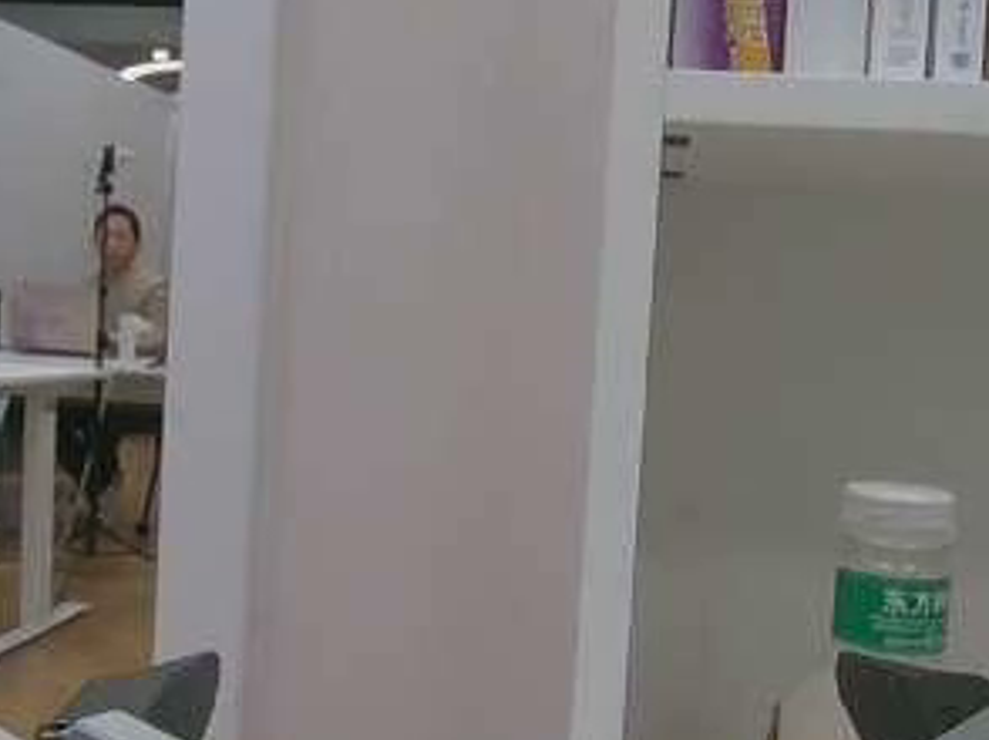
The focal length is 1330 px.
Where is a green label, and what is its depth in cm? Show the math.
Pixel: (879, 610)
Edge pixels: (836, 608), (947, 620)
Size in the image = √((947 - 836)² + (620 - 608)²) = 112 px
True size ≈ 3.9 cm
Depth = focal length · true size / size in the image = 1330 · 3.9 / 112 = 46.3 cm
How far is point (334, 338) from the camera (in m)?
0.73
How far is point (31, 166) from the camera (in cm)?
632.8
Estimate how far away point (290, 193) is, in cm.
73.2
